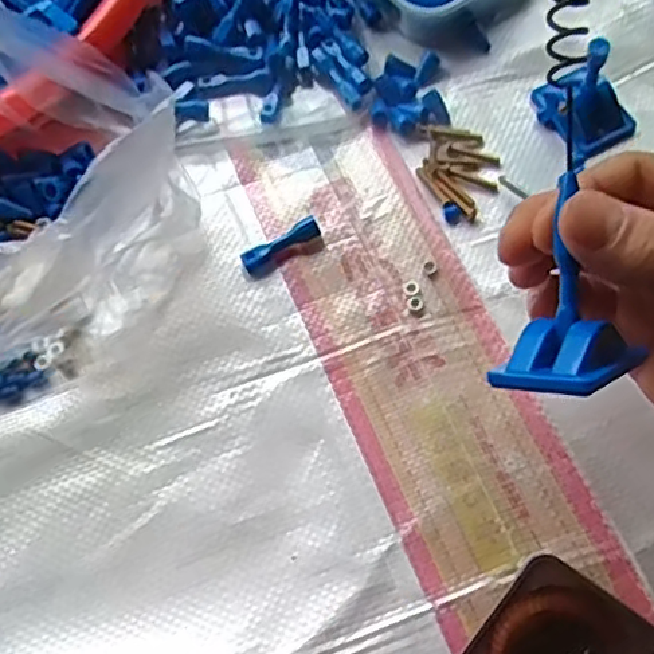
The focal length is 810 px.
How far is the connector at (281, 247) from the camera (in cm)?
35.8
